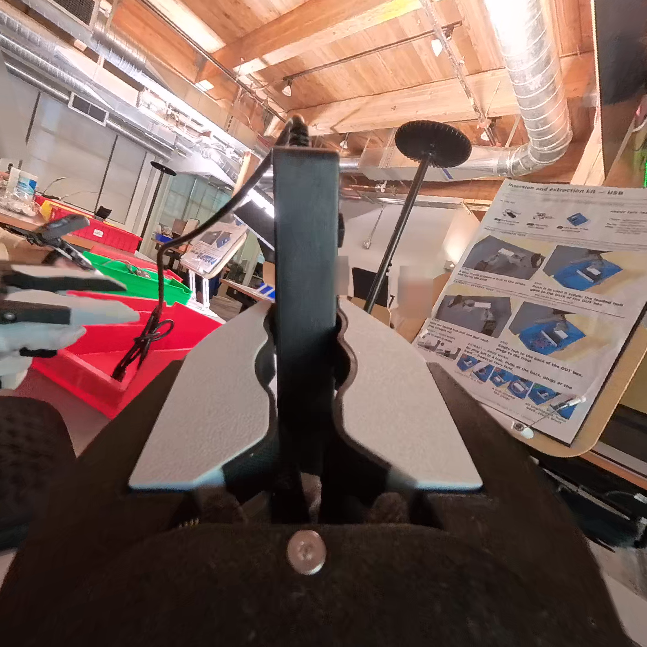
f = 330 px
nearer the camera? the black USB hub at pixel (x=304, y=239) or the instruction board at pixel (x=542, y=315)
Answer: black USB hub
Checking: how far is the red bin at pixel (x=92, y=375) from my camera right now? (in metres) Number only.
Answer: 0.375
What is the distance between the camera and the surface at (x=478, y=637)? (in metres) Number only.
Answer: 0.043
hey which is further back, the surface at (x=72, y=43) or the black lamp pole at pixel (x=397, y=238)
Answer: surface at (x=72, y=43)
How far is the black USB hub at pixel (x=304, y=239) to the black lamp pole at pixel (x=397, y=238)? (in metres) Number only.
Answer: 1.839
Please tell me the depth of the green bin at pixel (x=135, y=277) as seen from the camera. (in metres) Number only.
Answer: 0.857
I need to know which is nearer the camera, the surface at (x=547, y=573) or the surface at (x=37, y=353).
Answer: surface at (x=547, y=573)
